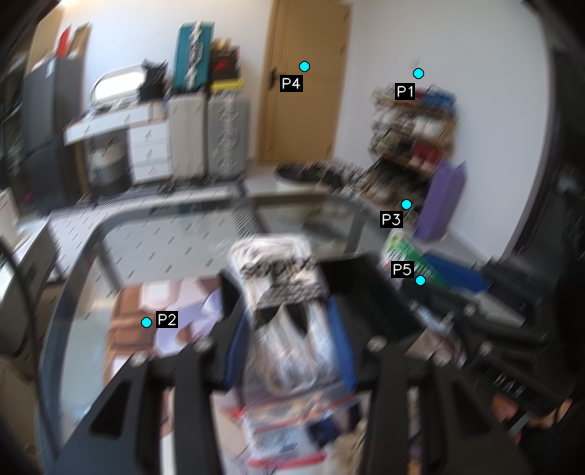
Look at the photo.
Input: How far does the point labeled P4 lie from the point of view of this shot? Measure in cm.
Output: Around 180.5 cm.
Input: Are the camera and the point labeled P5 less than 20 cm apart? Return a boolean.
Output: True
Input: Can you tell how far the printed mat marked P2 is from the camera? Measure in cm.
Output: Around 21.8 cm.
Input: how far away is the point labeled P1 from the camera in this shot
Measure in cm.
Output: Around 119.1 cm.
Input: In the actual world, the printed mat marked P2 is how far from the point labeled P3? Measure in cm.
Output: Around 170.7 cm.
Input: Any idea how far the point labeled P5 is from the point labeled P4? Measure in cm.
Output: Around 249.9 cm.
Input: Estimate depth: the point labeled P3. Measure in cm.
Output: Around 151.3 cm.
